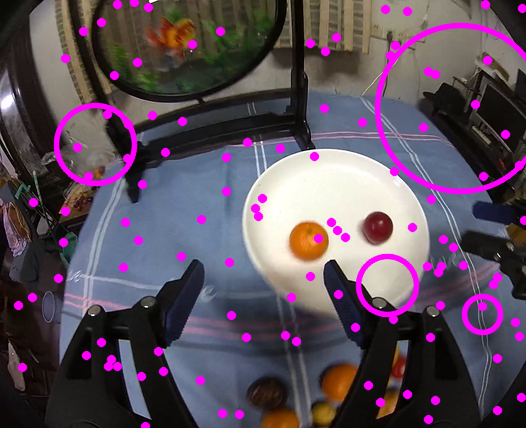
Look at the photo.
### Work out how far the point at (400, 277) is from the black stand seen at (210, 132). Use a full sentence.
Measured in 3D, the distance from the point at (400, 277) to the black stand seen at (210, 132) is 37.6 cm.

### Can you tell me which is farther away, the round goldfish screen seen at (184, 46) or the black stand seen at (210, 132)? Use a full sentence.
Comparing how far the round goldfish screen seen at (184, 46) and the black stand seen at (210, 132) are from the camera, the farther is the black stand.

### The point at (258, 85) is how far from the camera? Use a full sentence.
The depth of the point at (258, 85) is 86.5 cm.

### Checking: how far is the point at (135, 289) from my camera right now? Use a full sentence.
The camera sees the point at (135, 289) at a depth of 22.0 cm.

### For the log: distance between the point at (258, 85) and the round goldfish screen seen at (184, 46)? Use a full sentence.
The estimated distance from the round goldfish screen seen at (184, 46) to the point at (258, 85) is 75.8 cm.

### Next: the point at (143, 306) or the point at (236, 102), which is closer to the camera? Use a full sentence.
Weighing the point at (143, 306) against the point at (236, 102) for camera distance, the nearer is the point at (143, 306).

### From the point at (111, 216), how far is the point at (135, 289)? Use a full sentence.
Measured in 3D, the distance from the point at (111, 216) to the point at (135, 289) is 15.9 cm.

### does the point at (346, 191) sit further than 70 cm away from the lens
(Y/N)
N

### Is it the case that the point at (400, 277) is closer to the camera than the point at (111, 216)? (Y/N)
Y

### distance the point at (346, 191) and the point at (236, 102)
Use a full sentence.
The segment joining the point at (346, 191) and the point at (236, 102) has a length of 22.6 cm.

